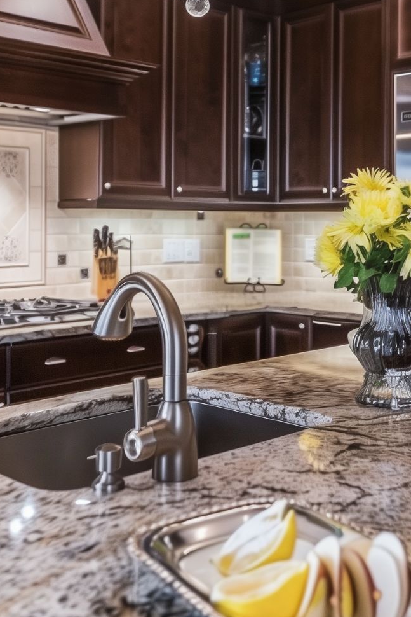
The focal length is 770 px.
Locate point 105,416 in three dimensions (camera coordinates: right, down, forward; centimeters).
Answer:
(-20, 22, 159)

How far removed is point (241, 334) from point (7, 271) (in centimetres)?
113

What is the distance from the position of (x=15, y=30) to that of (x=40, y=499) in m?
2.18

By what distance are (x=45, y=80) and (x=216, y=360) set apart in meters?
1.48

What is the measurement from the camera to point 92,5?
340 centimetres

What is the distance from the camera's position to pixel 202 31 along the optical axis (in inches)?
150

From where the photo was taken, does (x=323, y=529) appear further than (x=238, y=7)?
No

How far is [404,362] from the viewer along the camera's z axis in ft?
4.80

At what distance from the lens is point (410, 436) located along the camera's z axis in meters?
1.28

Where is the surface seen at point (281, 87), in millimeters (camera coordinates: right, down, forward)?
(413, -1213, 4118)

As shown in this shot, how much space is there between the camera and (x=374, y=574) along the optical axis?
619 millimetres

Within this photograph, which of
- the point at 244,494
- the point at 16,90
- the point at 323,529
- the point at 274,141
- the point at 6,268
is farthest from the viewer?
the point at 274,141

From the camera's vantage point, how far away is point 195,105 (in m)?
3.82

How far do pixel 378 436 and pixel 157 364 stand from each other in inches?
82.1

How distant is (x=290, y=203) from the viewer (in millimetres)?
4102

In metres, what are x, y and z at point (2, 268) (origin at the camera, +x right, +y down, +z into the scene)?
(-0.90, -0.18, 3.48)

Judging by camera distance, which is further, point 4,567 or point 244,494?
point 244,494

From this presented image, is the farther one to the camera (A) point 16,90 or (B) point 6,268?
(B) point 6,268

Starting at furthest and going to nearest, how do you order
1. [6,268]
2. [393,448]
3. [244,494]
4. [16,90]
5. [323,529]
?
1. [6,268]
2. [16,90]
3. [393,448]
4. [244,494]
5. [323,529]

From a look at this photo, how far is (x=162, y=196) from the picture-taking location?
3709 millimetres

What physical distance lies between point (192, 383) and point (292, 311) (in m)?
2.13

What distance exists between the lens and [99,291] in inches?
146

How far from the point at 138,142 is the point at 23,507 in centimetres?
278
